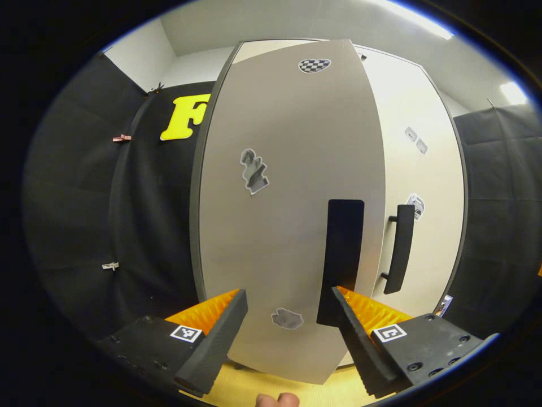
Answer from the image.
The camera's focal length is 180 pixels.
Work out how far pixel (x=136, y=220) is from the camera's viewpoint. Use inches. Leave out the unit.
28.4
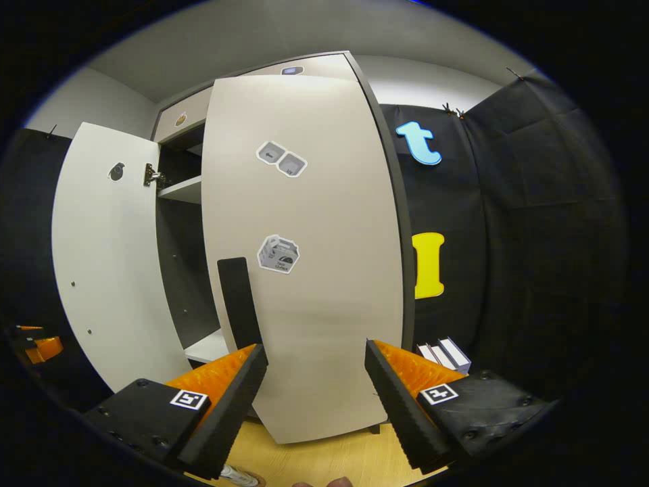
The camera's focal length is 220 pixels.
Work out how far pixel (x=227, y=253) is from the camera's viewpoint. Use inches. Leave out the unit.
12.2
